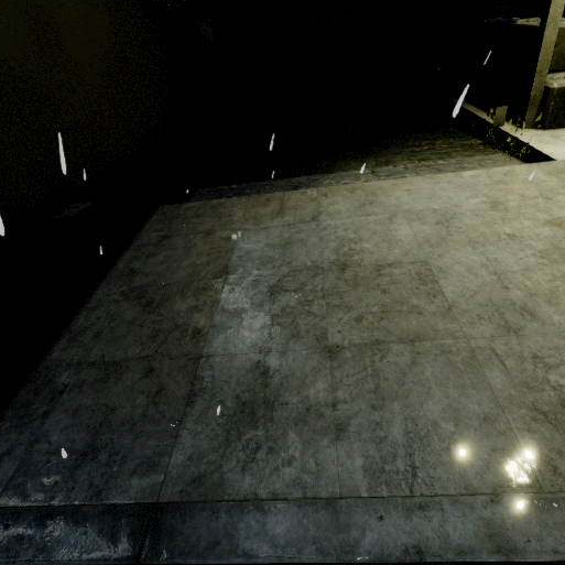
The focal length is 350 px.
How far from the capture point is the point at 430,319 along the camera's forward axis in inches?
136

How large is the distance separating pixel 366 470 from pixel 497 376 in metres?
1.34

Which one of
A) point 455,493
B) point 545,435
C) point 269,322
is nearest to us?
point 455,493

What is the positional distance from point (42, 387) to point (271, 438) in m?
2.37

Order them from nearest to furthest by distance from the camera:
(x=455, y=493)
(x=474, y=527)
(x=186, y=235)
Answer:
1. (x=474, y=527)
2. (x=455, y=493)
3. (x=186, y=235)

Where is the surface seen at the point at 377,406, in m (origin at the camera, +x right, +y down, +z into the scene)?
(0.75, 0.97, 2.84)

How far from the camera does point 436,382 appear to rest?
2.92 meters

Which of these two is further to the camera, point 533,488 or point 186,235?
point 186,235

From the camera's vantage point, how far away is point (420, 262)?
4163 millimetres

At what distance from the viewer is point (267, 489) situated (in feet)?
8.23

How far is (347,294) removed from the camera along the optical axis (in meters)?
3.92

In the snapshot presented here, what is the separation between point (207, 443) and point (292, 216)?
3644mm

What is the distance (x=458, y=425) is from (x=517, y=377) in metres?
0.69

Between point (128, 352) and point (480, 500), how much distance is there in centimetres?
323

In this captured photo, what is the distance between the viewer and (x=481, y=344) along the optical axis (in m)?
3.14

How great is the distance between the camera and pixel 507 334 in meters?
3.18

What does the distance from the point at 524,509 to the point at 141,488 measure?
98.1 inches

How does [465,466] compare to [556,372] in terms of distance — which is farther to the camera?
[556,372]

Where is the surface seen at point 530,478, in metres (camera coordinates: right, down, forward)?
(1.58, 1.24, 2.30)

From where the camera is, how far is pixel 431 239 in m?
4.50

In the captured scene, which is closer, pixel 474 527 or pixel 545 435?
pixel 474 527

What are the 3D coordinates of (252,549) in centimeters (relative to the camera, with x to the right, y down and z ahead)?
(-18, 159, 224)

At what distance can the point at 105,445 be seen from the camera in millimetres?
2958
